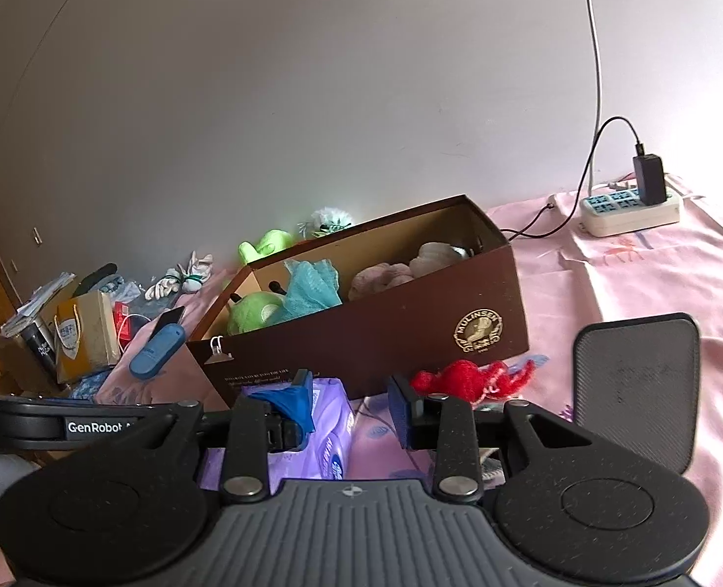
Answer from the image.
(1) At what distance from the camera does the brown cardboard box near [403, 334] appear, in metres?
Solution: 0.296 m
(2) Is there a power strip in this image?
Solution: Yep
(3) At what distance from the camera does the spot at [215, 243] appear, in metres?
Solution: 0.901 m
